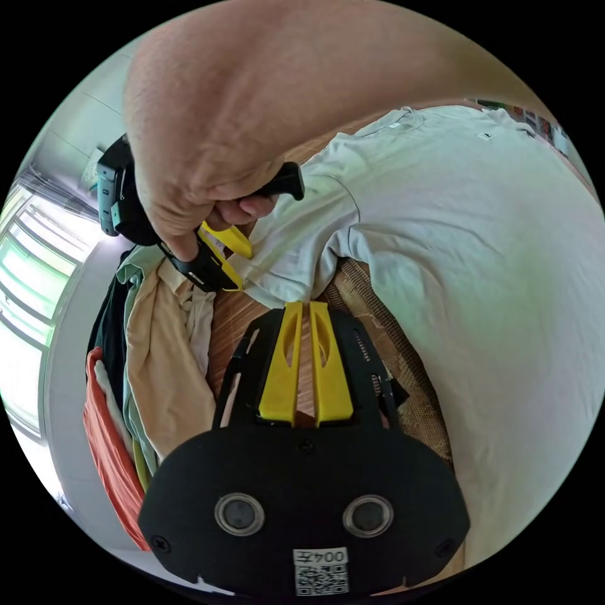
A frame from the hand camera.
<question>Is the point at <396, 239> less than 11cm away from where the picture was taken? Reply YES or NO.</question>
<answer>NO</answer>
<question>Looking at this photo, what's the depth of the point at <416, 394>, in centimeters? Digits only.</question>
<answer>12.3</answer>
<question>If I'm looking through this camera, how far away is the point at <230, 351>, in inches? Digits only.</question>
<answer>10.4</answer>
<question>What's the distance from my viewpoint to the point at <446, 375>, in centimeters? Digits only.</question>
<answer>10.8</answer>
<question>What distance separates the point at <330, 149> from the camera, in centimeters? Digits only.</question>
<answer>32.0</answer>
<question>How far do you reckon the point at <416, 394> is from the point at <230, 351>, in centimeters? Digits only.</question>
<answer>25.4</answer>
